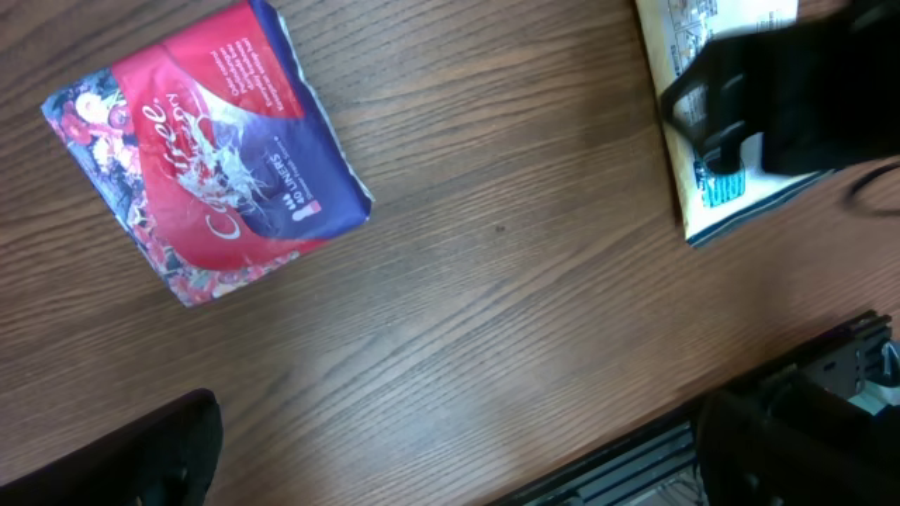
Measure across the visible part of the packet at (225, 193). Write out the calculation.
Real span: about 12.6 cm
Edges: (152, 46), (266, 274)
Span in pixels = sqrt((266 - 152)^2 + (274 - 46)^2) = 255 px
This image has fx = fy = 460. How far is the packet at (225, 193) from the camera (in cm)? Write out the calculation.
Depth = focal length * real span / span in pixels = 460 * 12.6 / 255 = 22.7 cm
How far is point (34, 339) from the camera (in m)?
0.288
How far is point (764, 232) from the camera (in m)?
0.420
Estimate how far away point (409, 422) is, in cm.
37.6
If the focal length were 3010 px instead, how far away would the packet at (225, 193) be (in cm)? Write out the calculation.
Depth = focal length * real span / span in pixels = 3010 * 12.6 / 255 = 148.7 cm
